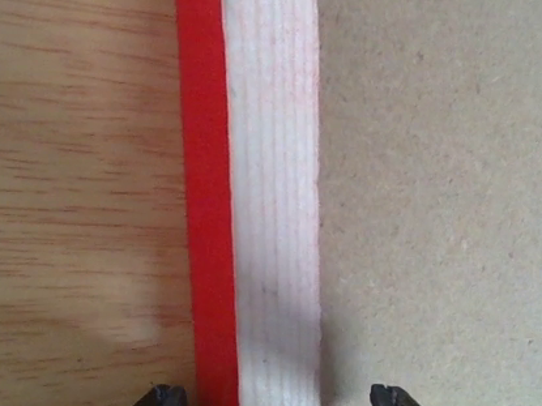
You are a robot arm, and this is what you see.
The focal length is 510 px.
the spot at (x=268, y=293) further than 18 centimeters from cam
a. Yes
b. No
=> b.
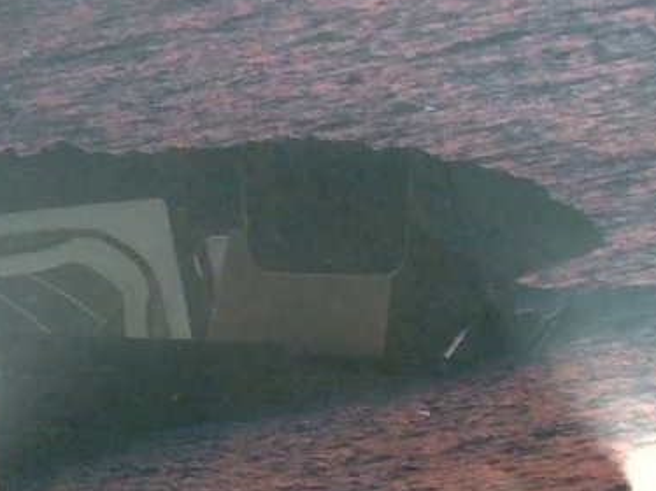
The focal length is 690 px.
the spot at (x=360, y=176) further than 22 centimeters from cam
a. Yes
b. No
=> b.
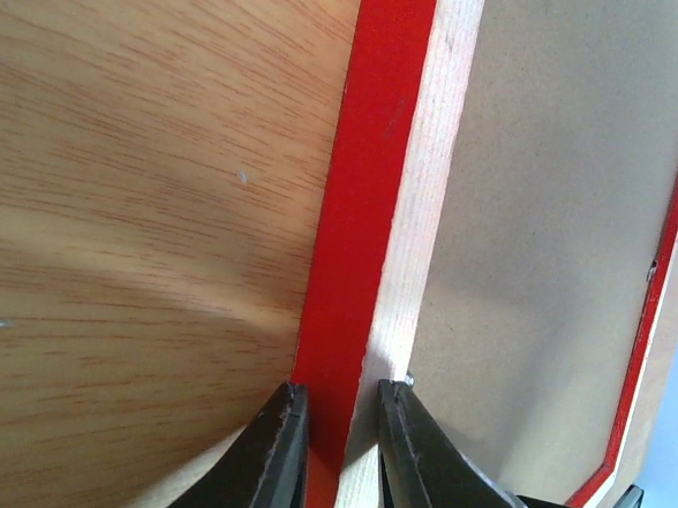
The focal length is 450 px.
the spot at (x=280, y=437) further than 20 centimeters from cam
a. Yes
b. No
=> b.
